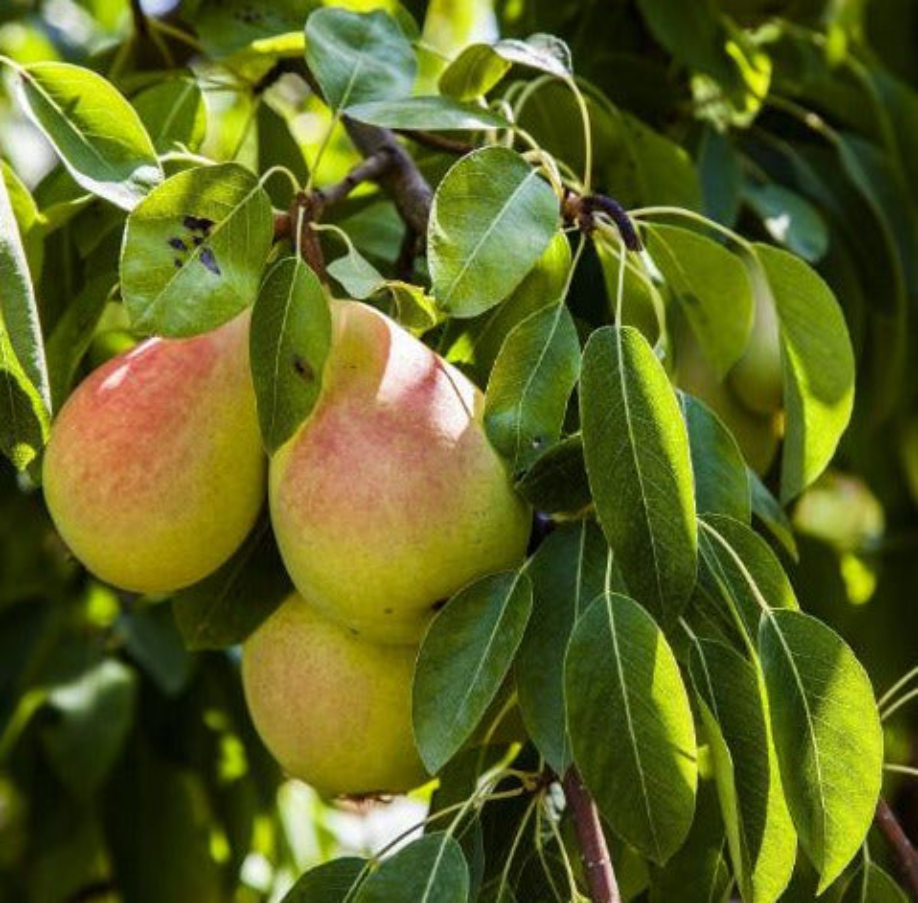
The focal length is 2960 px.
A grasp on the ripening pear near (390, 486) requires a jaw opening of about 6.4 centimetres.
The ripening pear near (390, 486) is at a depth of 80.0 centimetres.
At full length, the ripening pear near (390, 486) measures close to 9.1 centimetres.
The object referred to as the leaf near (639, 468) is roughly 7.8 centimetres long.
